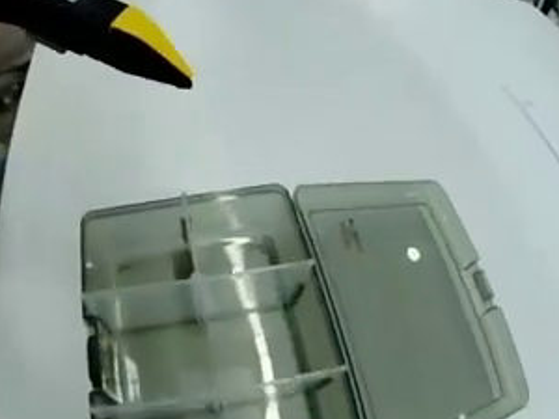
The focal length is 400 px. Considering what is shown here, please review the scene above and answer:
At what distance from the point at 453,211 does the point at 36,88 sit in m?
0.389

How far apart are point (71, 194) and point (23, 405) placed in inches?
6.01

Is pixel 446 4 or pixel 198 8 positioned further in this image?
pixel 446 4

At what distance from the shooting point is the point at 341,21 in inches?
18.62

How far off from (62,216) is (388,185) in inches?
8.80

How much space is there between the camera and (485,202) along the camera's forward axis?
314 millimetres

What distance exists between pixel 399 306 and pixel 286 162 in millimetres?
140

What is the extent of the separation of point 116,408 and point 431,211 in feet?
0.738

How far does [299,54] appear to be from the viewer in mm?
401

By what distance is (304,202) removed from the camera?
0.234 meters

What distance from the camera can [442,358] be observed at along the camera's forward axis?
198mm

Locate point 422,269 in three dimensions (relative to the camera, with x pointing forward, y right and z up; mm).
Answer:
(231, 89, -34)

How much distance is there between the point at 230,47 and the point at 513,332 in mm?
371

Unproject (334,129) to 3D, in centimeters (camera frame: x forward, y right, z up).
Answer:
(33.3, 4.8, 6.9)

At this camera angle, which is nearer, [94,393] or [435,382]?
[94,393]

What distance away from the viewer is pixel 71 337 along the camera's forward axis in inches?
7.73

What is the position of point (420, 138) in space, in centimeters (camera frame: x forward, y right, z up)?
(34.6, 13.1, 6.8)

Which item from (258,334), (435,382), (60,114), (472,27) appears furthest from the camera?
(472,27)

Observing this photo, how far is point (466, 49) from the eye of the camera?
1.647 feet

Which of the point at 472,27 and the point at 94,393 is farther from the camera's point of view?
the point at 472,27

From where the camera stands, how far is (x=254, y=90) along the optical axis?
35.2cm

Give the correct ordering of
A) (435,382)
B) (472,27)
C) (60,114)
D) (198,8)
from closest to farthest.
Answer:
(435,382) → (60,114) → (198,8) → (472,27)

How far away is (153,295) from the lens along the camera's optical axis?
17.8cm
